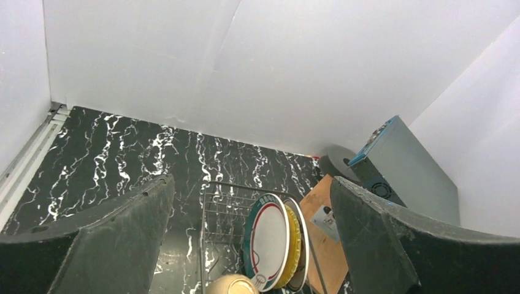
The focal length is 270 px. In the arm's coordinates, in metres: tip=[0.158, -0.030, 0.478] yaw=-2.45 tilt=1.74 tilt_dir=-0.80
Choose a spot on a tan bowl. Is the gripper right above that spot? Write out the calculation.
Tan bowl: pixel (232, 283)
Going straight down, the gripper lands: below the image
Offset right in the image ≈ 0.130 m
Offset up in the image ≈ 0.121 m
Image right, in the arm's axes = (cos(yaw), sin(yaw)) = (cos(-2.45), sin(-2.45)) = (-0.770, -0.638)
Image up, in the arm's axes = (-sin(yaw), cos(yaw)) = (0.638, -0.770)
Move = offset right · image right + offset up · image up = 0.130 · (-0.770, -0.638) + 0.121 · (0.638, -0.770) = (-0.023, -0.176) m
Target = tip + move = (0.158, -0.030) + (-0.023, -0.176) = (0.135, -0.206) m
Length of the move = √((-0.023)² + (-0.176)²) = 0.177 m
Lined up (within 0.02 m)? 0.177 ≥ 0.02, so no
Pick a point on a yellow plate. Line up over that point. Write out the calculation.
Yellow plate: pixel (295, 234)
Going straight down, the gripper lands: below the image
Offset right in the image ≈ 0.220 m
Offset up in the image ≈ 0.193 m
Image right, in the arm's axes = (cos(yaw), sin(yaw)) = (cos(-2.45), sin(-2.45)) = (-0.770, -0.638)
Image up, in the arm's axes = (-sin(yaw), cos(yaw)) = (0.638, -0.770)
Move = offset right · image right + offset up · image up = 0.220 · (-0.770, -0.638) + 0.193 · (0.638, -0.770) = (-0.046, -0.289) m
Target = tip + move = (0.158, -0.030) + (-0.046, -0.289) = (0.112, -0.319) m
Length of the move = √((-0.046)² + (-0.289)²) = 0.293 m
Lined up before the move (within 0.02 m)? 0.293 ≥ 0.02, so no
